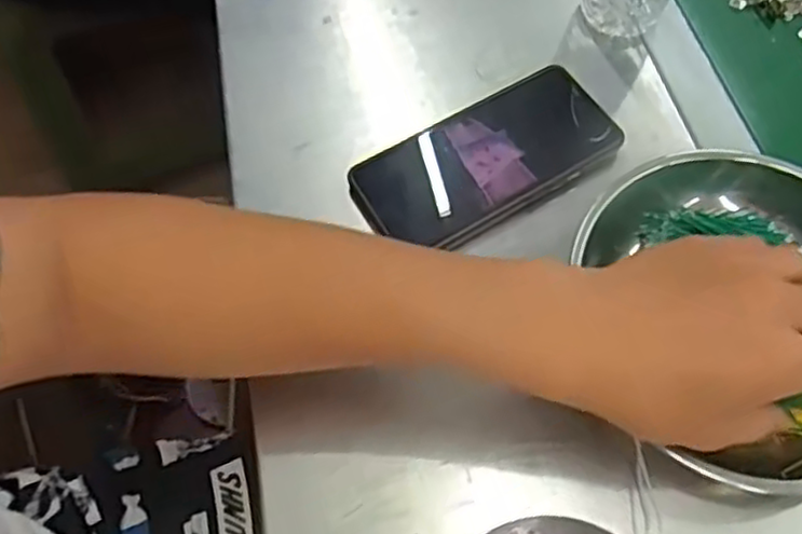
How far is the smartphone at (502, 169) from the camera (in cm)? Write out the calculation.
Edges: (367, 224), (599, 105)
Real span parallel to the image plane: about 16.4 cm
Span in the image = sqrt((599 - 367)^2 + (224 - 105)^2) = 261 px
Focal length: about 730 px
Depth = focal length * real span / span in the image = 730 * 16.4 / 261 = 45.9 cm
